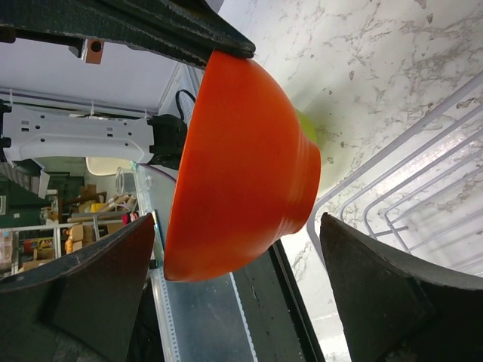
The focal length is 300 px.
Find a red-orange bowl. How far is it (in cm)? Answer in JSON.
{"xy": [247, 184], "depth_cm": 10.2}
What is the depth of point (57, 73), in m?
0.682
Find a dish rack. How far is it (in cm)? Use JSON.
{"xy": [418, 201], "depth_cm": 28.8}
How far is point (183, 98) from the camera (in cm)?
73.4
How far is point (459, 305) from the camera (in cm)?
5.5
